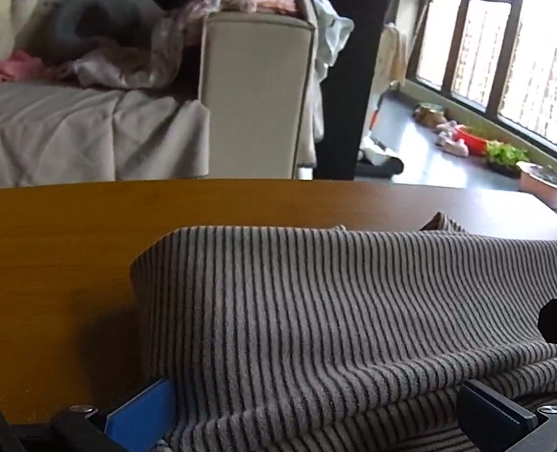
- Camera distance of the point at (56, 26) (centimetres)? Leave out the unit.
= 117.4
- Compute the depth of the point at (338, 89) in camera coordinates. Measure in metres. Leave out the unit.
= 1.456
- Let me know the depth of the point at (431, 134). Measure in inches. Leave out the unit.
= 112.6
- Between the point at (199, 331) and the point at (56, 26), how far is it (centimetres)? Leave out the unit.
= 140.3
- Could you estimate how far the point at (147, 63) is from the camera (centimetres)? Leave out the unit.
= 99.5
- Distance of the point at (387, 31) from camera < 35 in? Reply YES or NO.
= NO
